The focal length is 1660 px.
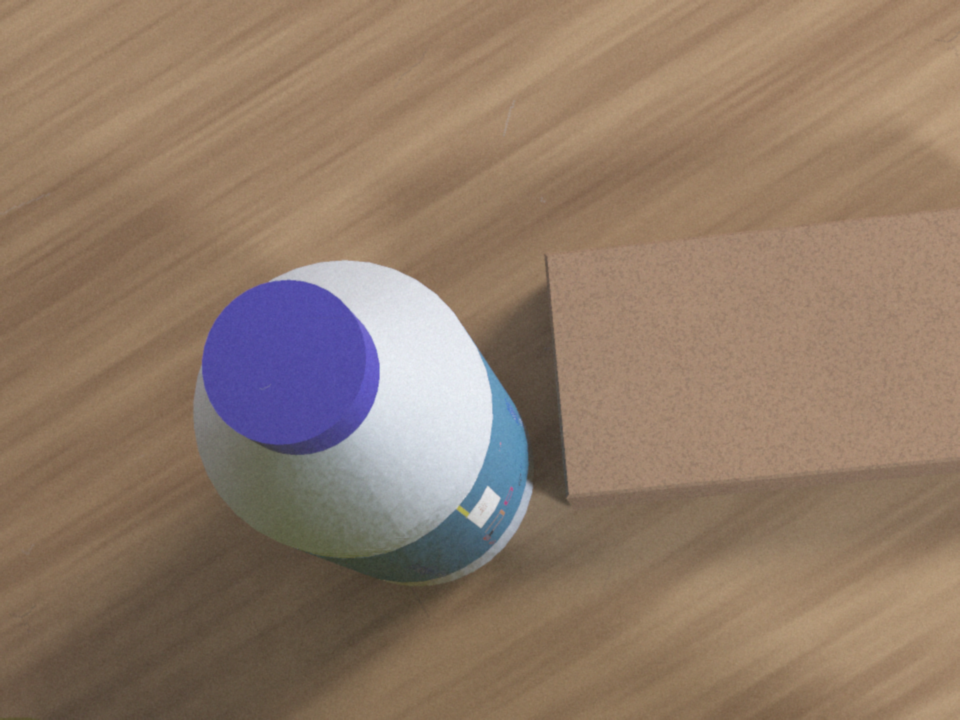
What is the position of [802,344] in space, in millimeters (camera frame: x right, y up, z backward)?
(78, 4, -402)

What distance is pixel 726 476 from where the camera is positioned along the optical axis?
0.398m

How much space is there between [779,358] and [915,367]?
1.26 inches

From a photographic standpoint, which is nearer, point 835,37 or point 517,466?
point 517,466

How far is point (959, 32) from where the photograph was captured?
0.437 metres

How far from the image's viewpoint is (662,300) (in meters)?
0.408

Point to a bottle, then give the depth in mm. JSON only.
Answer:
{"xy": [361, 425], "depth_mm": 308}

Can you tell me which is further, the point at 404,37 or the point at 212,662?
the point at 404,37

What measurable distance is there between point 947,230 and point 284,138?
0.179 meters

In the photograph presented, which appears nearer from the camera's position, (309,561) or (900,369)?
(900,369)

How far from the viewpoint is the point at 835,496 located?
417 mm

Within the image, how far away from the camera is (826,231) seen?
1.333 feet

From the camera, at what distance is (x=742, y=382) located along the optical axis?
1.318 ft

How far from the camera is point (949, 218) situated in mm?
403

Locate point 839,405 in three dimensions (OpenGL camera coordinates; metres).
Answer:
(0.086, -0.011, -0.397)

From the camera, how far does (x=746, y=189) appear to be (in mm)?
437

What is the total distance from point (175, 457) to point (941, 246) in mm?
205

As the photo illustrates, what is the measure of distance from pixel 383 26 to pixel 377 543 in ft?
0.601
